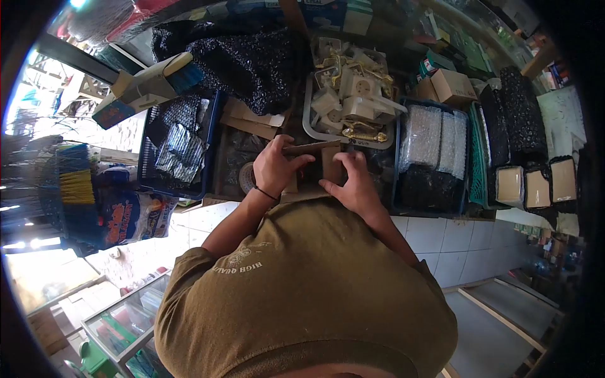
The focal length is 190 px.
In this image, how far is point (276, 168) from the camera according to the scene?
1.133 ft

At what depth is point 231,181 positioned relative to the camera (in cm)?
52.6

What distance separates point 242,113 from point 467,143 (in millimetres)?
615

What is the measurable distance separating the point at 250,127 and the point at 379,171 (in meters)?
0.38

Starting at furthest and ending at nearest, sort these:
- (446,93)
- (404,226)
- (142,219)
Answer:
(404,226) > (142,219) > (446,93)

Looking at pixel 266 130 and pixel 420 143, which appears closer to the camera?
pixel 420 143

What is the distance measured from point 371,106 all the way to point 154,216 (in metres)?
0.79

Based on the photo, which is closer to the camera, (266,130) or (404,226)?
(266,130)

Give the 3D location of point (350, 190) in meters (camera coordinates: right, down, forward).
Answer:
(0.098, -0.004, 0.335)

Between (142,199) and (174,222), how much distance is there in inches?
39.32

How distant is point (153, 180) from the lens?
518mm

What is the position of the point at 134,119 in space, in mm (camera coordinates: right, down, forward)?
(-1769, -802, 1464)

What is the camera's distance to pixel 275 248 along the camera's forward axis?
0.22 metres

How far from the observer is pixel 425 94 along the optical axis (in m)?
0.38

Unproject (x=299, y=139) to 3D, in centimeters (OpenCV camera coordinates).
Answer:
(1.1, -14.5, 51.6)

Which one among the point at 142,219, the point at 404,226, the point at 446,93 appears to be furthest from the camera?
the point at 404,226

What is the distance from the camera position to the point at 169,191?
0.47 meters

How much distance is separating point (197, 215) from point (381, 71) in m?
1.39

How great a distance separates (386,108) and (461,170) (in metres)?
0.25

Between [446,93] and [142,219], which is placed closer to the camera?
[446,93]

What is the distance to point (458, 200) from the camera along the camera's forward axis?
37.9 cm

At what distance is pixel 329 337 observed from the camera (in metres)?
0.12

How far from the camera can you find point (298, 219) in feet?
1.06
